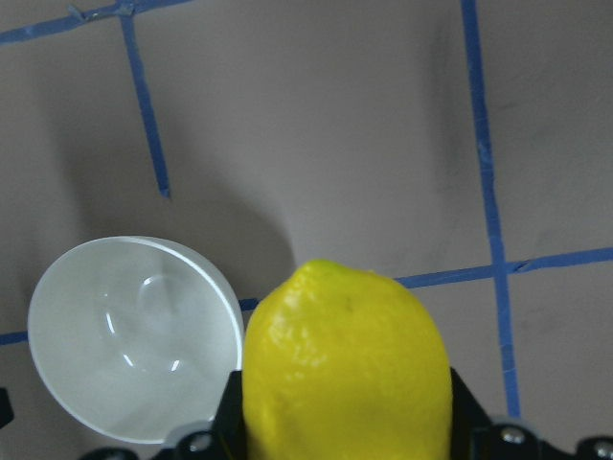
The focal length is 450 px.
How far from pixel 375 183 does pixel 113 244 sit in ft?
0.634

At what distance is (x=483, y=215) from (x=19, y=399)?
43.4 centimetres

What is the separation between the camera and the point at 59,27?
0.331m

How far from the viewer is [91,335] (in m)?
0.351

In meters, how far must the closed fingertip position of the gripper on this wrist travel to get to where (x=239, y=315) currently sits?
0.165

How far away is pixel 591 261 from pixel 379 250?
0.516ft

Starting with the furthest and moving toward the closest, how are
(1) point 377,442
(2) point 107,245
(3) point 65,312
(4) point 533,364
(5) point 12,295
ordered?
1. (5) point 12,295
2. (4) point 533,364
3. (3) point 65,312
4. (2) point 107,245
5. (1) point 377,442

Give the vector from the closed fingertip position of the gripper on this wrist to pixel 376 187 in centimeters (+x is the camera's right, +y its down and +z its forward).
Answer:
(4.0, -9.0, 17.5)

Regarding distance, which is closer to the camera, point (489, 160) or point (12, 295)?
point (489, 160)

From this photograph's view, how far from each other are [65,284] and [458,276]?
0.290 metres

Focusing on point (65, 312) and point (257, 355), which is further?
point (65, 312)

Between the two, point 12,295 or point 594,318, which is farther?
point 12,295

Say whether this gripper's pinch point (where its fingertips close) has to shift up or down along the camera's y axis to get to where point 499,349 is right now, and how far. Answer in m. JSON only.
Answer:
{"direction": "down", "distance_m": 0.037}

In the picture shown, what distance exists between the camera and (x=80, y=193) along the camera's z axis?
1.169 feet

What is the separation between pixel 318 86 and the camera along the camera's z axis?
1.062ft

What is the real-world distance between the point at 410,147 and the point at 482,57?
0.077 m

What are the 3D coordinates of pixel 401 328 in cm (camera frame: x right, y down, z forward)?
(2.6, 2.8, 12.5)

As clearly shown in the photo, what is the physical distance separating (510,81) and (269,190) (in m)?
0.189

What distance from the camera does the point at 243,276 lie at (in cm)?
35.9

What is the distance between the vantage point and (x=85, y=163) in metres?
0.350

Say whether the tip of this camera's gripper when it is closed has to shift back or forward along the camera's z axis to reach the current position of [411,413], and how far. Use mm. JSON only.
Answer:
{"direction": "back", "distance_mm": 40}

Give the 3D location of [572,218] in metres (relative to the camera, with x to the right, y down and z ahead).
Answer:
(0.194, -0.009, 0.327)

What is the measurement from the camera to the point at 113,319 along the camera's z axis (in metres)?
0.367

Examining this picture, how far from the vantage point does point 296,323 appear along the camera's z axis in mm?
129

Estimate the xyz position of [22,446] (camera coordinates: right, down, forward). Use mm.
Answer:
(-268, 203, 414)

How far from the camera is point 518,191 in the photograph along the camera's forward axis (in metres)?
0.326

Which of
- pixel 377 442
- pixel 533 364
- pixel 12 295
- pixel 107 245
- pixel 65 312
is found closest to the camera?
pixel 377 442
